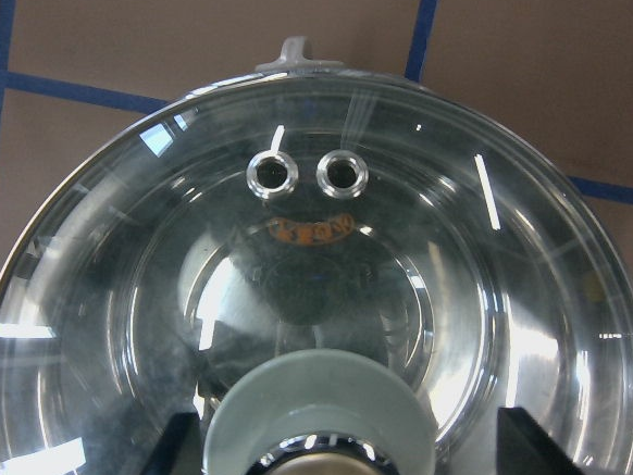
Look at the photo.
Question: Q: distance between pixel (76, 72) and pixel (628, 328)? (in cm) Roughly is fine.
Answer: 30 centimetres

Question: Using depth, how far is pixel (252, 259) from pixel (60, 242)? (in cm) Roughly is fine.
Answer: 8 centimetres

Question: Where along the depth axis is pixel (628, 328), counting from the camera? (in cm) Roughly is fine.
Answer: 17 centimetres

